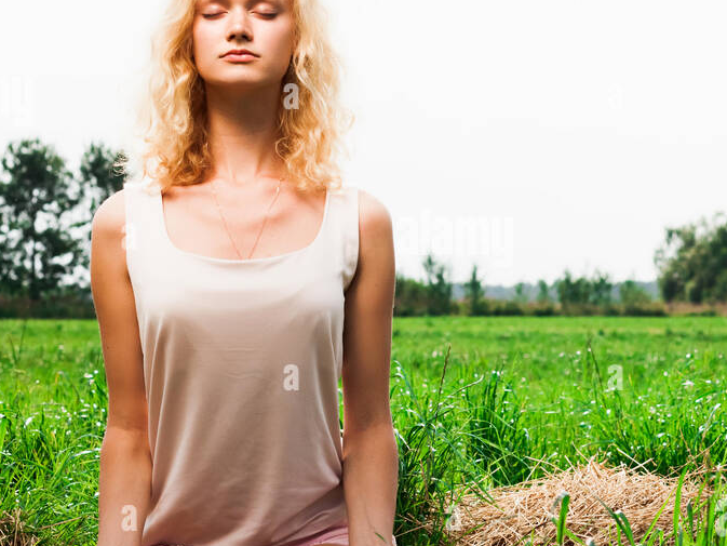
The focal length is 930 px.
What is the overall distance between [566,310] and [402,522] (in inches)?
1343

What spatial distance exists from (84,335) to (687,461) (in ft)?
49.9

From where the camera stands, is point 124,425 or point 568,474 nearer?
point 124,425

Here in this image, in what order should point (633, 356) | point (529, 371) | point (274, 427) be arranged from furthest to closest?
point (633, 356) > point (529, 371) > point (274, 427)

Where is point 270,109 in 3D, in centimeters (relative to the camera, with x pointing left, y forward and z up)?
(26, 269, 46)

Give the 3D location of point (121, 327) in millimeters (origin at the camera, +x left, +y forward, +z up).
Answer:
(648, 2590, -147)

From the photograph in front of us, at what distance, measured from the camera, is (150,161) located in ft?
9.16

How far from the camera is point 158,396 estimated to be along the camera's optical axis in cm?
253

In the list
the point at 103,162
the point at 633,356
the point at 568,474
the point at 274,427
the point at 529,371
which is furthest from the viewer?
the point at 103,162

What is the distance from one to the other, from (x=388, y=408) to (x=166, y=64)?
119 cm

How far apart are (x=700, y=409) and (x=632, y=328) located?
2234cm

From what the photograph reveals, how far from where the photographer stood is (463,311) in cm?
3462

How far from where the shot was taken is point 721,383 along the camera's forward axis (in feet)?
16.0

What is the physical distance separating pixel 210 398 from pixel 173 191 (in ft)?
2.02

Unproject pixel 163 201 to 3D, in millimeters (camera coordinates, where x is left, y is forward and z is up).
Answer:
(550, 2661, 197)

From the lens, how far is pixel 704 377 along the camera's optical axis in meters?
5.75

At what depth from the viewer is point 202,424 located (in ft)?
8.12

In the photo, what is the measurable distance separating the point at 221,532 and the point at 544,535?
1.27 meters

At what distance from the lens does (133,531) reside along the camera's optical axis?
2.49 meters

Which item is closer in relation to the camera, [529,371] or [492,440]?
[492,440]

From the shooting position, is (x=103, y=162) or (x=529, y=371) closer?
(x=529, y=371)

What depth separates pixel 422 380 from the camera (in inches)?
248

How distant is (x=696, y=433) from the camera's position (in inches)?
162
